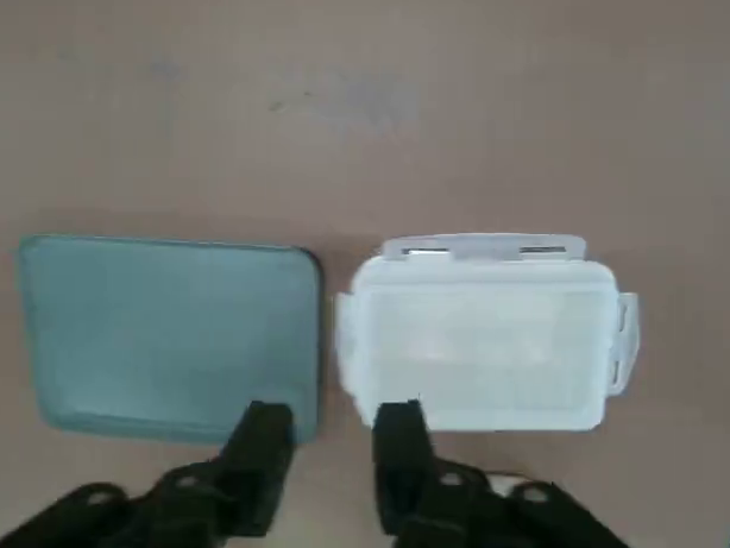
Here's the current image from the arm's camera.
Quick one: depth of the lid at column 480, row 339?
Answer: The distance between the lens and the lid at column 480, row 339 is 40.7 cm.
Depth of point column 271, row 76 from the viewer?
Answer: The camera is separated from point column 271, row 76 by 46.7 cm.
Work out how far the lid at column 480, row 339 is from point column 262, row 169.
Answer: The straight-line distance between the lid at column 480, row 339 and point column 262, row 169 is 28.3 cm.
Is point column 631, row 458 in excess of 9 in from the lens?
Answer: yes
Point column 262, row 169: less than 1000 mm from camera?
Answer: yes
